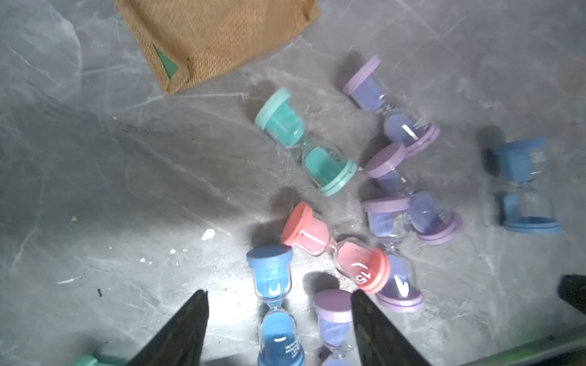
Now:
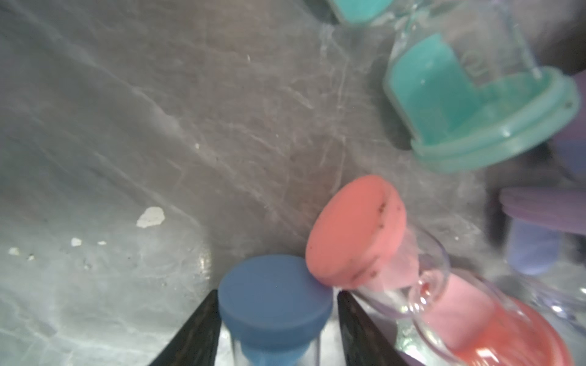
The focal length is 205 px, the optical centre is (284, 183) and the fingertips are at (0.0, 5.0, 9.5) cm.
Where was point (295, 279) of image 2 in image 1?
[277, 247]
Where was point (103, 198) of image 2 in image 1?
[186, 228]
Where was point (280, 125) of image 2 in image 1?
[264, 185]
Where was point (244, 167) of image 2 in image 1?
[250, 205]
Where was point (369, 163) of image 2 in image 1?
[305, 196]
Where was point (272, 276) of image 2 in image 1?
[268, 249]
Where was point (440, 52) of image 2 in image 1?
[321, 152]
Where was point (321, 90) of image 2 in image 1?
[279, 169]
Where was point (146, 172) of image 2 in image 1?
[206, 213]
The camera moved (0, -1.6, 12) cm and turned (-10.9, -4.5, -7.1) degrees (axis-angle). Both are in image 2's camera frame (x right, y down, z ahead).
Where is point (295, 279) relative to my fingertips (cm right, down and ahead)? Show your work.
Match in image 1: (277, 247)
Lens distortion: small
Corrected for the turn = (277, 247) rotated by (10.9, 4.5, 7.1) degrees = (288, 206)
Disparity in y = 206 - 279 = -73 px
Pixels from centre = 206 - 183 = 23 px
Depth = (focal length · move down - pixels from centre · move ahead) / disparity = (205 · (-1.6) - 23 · 12) / (-73) = (-328 - 276) / (-73) = -604 / (-73) = 8.3 cm
Right of the camera ≈ 0.5 cm
Down from the camera ≈ 3.6 cm
Offset = (right, down, depth) - fingertips = (0.5, 3.6, 8.3) - (0.0, 5.0, 9.5) = (0.5, -1.4, -1.2) cm
Would closing now pinch that exact spot? no
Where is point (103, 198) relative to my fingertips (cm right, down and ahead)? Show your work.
Match in image 1: (186, 228)
Lens distortion: small
Corrected for the turn = (186, 228) rotated by (10.9, 4.5, 7.1) degrees = (204, 177)
Disparity in x = 204 - 103 = 101 px
Pixels from centre = 204 - 284 = -80 px
Depth = (focal length · move right - pixels from centre · move ahead) / disparity = (205 · 0 - (-80) · 12) / 101 = (0 - (-960)) / 101 = 960 / 101 = 9.5 cm
Right of the camera = (x - centre x) · depth / focal length = (103 - 284) · 9.5 / 205 = -8.4 cm
Down from the camera = (y - centre y) · depth / focal length = (198 - 183) · 9.5 / 205 = 0.7 cm
Offset = (right, down, depth) - fingertips = (-8.4, 0.7, 9.5) - (0.0, 5.0, 9.5) = (-8.4, -4.3, 0.0) cm
Would closing now pinch that exact spot? no
